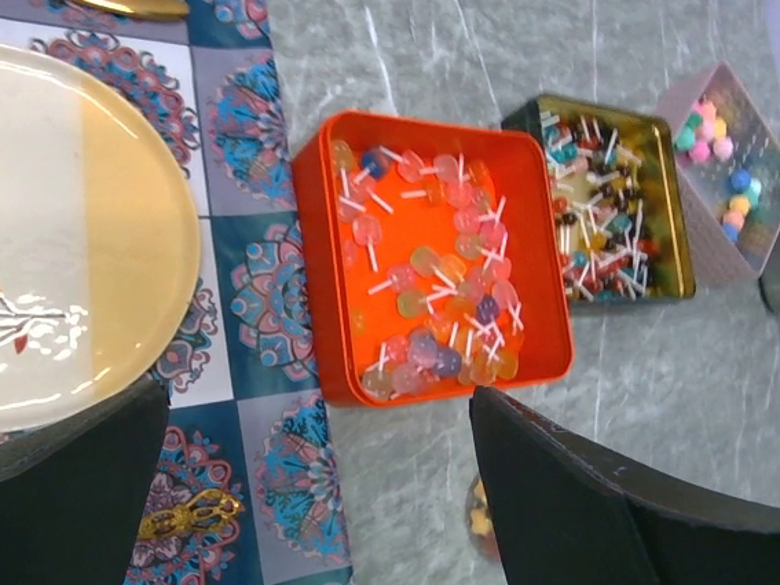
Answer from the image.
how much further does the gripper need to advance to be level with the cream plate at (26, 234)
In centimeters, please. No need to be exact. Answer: Counting only the direction the gripper points, the cream plate at (26, 234) is ahead of the jaw tips by 14 centimeters.
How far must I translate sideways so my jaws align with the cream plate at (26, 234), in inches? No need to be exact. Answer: Taken left-right from the claw, the cream plate at (26, 234) is located 6 inches left.
